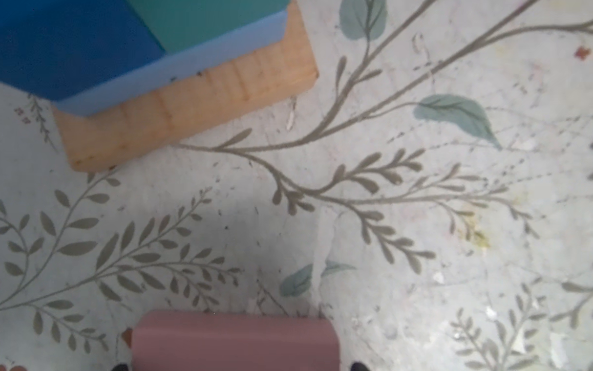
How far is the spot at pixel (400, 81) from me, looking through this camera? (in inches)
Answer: around 4.3 inches
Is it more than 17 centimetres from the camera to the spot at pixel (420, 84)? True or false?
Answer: false
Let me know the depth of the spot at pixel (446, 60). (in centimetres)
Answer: around 11.2 centimetres
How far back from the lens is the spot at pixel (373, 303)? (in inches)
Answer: around 4.4 inches
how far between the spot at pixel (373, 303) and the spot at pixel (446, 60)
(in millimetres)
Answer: around 74 millimetres
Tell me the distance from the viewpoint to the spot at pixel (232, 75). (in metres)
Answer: around 0.090 metres
